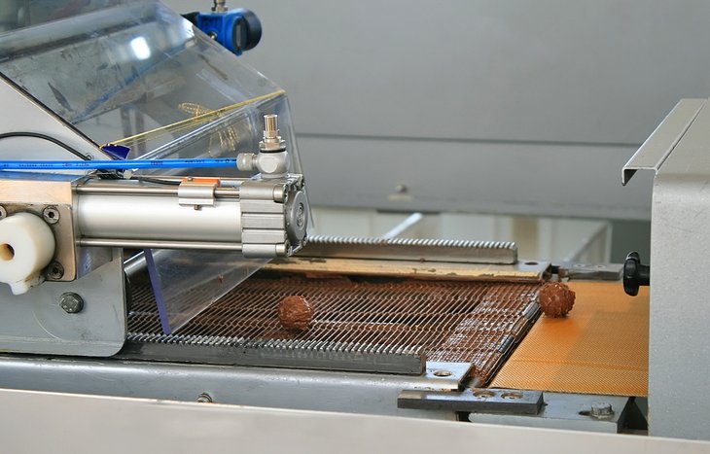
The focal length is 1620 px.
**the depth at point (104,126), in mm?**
Approximately 1562 millimetres.

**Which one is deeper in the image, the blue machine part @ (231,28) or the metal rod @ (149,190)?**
The blue machine part.

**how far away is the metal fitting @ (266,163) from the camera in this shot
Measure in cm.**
Approximately 142.8 centimetres.

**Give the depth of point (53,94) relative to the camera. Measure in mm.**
Approximately 1543 millimetres.

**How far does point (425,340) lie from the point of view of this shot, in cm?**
Approximately 161.8 centimetres.

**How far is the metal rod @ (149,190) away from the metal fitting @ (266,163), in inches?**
Approximately 4.3 inches.

